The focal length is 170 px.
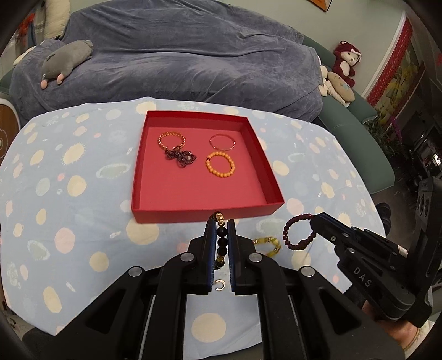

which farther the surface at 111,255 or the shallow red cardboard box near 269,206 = The shallow red cardboard box near 269,206
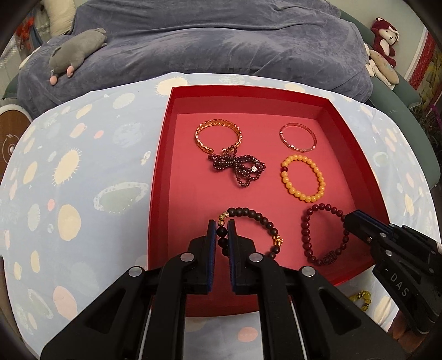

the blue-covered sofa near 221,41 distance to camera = 22.2 inches
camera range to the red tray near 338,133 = 8.0 inches
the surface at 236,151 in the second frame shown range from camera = 7.4 inches
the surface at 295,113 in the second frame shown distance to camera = 9.5 inches
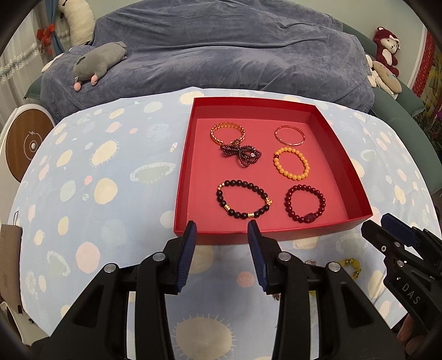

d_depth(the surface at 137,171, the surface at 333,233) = 2.1 inches
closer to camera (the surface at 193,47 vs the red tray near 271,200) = The red tray near 271,200
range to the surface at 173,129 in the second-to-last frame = 7.8 inches
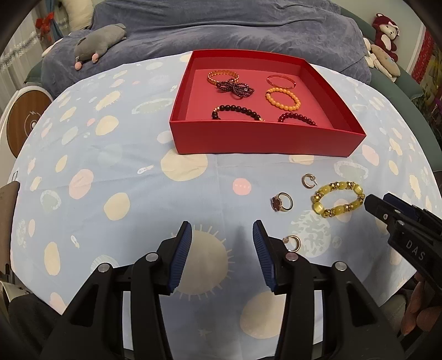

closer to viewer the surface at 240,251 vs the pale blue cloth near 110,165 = The surface at 240,251
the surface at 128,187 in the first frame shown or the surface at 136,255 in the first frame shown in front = The surface at 136,255 in the first frame shown
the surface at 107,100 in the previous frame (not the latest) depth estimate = 26.9 inches
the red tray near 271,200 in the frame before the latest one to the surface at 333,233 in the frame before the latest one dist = 4.1 inches
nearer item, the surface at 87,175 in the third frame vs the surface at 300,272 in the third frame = The surface at 300,272 in the third frame
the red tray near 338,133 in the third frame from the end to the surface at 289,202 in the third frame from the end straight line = 5.4 inches
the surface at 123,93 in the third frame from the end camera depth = 10.4 inches
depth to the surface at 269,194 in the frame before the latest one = 8.8 inches
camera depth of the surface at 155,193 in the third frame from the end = 4.8 inches
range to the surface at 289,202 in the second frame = 6.9 inches
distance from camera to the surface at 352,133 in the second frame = 6.9 inches
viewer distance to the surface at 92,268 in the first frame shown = 6.8 inches
